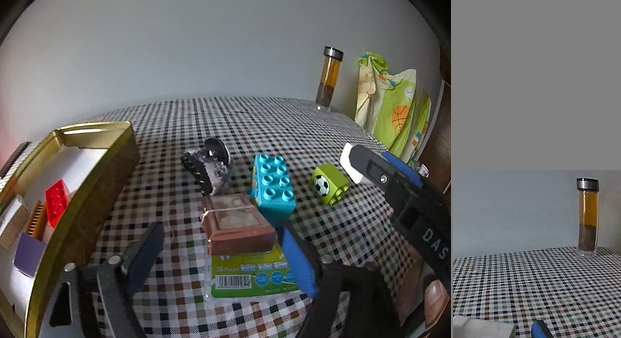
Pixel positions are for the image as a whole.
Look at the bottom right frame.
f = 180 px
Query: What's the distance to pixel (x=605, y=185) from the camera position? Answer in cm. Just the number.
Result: 53.1
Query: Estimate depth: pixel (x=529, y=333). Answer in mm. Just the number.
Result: 212
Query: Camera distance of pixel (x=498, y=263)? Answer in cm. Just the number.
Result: 42.2
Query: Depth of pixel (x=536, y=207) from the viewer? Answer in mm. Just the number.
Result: 486
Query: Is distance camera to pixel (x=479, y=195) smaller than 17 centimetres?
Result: No
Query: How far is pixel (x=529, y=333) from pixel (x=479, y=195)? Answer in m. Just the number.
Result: 0.363
